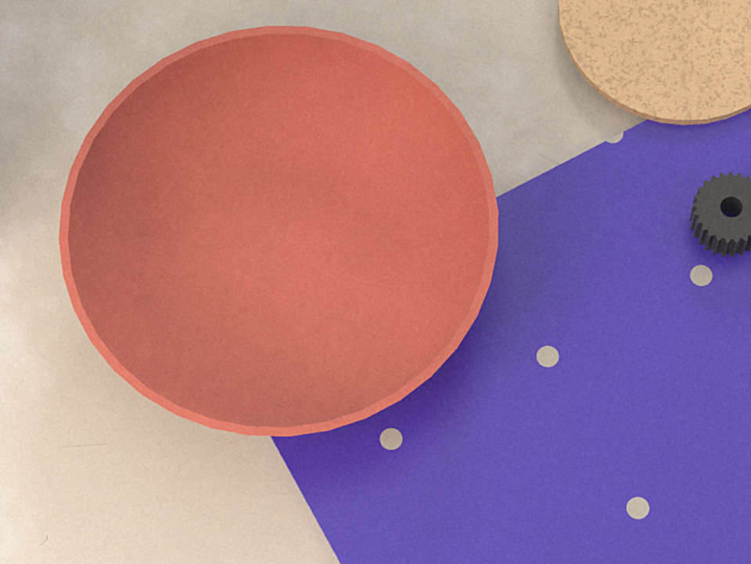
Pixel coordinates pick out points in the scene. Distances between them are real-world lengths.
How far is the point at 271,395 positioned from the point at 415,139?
0.101 metres

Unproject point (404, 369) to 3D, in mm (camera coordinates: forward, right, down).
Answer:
(867, 10, 29)

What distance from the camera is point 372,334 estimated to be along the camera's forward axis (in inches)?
34.87

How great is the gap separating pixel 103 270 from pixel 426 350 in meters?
0.112

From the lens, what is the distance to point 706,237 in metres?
0.893

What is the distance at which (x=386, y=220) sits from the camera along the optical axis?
35.47 inches

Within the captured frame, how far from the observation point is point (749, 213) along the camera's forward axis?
888 mm

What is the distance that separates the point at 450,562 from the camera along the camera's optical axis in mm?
864

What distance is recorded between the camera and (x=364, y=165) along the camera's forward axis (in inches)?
35.67

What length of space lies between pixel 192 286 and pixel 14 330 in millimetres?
63

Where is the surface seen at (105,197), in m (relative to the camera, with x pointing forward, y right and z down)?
(0.889, -0.091, -0.028)

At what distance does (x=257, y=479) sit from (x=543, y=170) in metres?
0.147

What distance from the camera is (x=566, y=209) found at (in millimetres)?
905

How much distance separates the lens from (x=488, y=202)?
0.870 metres
